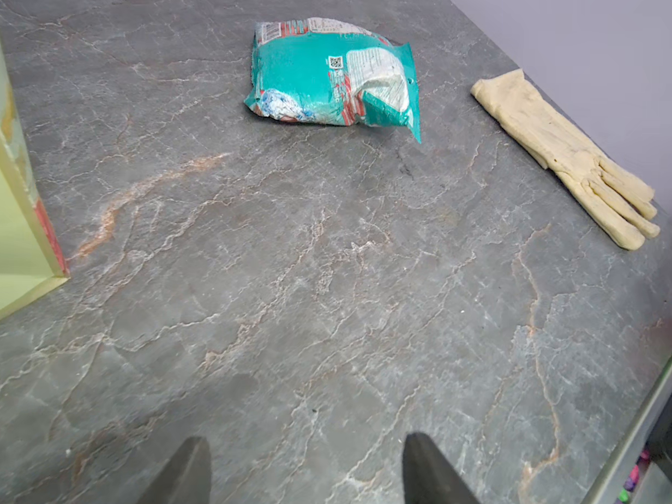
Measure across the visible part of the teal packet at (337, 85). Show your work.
Actual size ~ 9.2 cm
Opposite edges: (331, 124), (347, 22)
Size in the image = sqrt((347 - 331)**2 + (124 - 22)**2) = 103 px
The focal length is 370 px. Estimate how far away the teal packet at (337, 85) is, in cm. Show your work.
Depth = focal length * actual size / size in the image = 370 * 9.2 / 103 = 33.0 cm
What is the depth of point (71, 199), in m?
0.218
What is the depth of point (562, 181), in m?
0.415
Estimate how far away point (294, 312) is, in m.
0.227
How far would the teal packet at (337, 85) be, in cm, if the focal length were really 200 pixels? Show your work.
Depth = focal length * actual size / size in the image = 200 * 9.2 / 103 = 17.9 cm
